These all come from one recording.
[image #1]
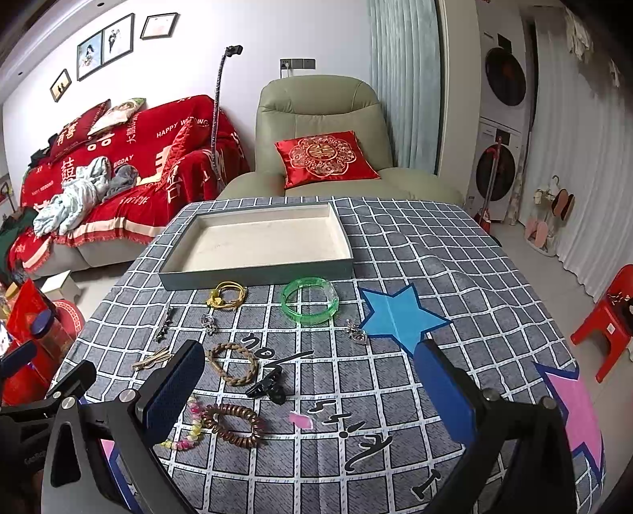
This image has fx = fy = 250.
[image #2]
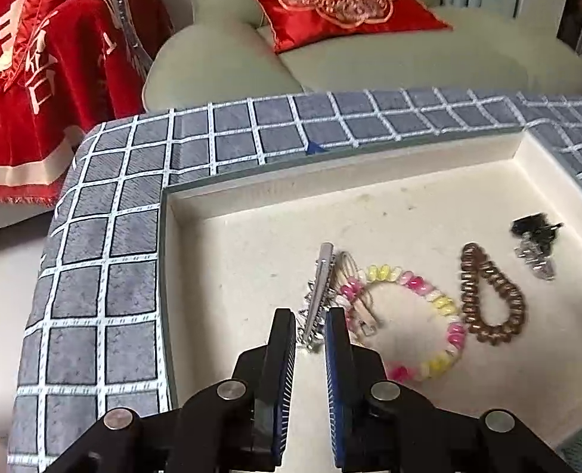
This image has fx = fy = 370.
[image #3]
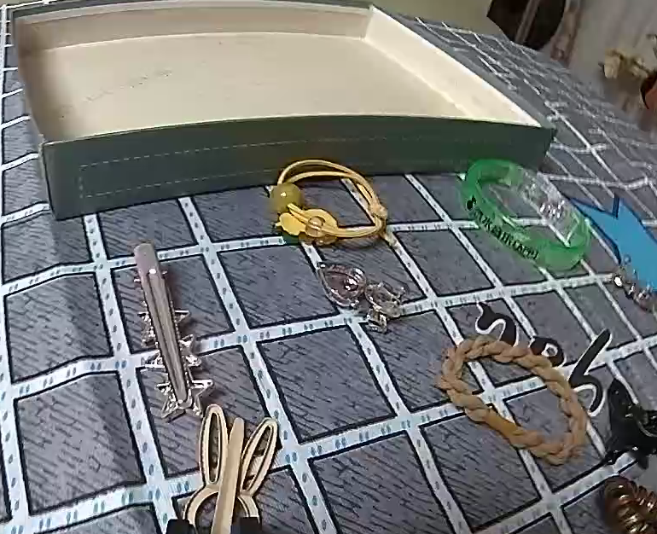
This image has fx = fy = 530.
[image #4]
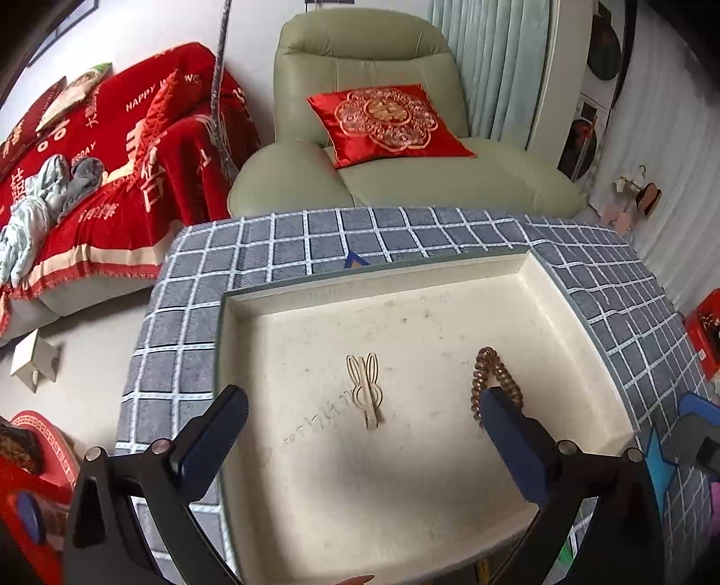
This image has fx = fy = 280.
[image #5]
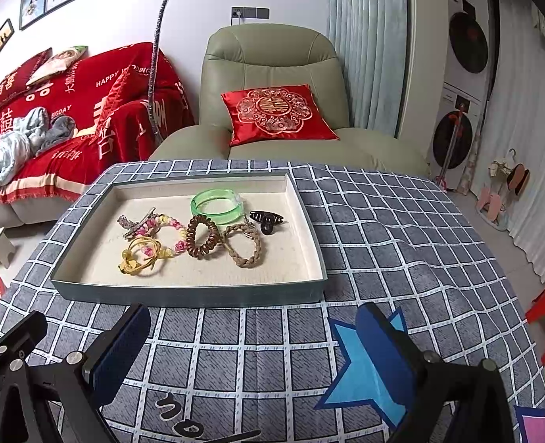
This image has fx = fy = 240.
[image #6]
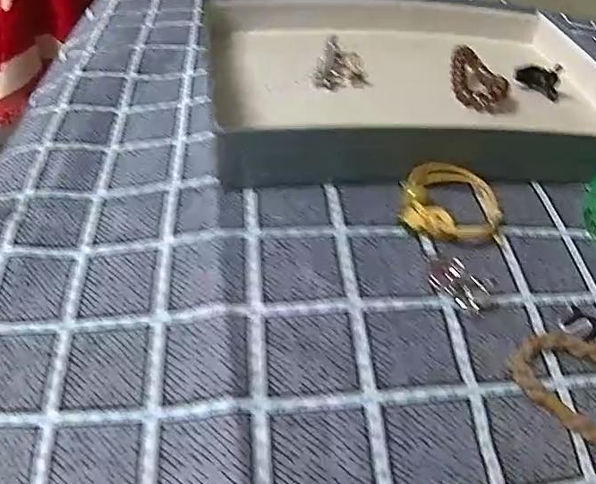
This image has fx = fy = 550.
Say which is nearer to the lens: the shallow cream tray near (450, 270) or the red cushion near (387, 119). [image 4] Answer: The shallow cream tray is closer.
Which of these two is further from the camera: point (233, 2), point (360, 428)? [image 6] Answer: Point (233, 2) sits farther back.
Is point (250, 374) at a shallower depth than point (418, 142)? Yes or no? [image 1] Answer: Yes
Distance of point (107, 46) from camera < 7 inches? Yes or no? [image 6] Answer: No
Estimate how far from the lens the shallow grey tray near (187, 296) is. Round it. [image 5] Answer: 8 inches from the camera.
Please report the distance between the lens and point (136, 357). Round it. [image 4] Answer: The camera is 7 inches from point (136, 357).
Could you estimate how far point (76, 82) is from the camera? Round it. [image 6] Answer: 14 inches.
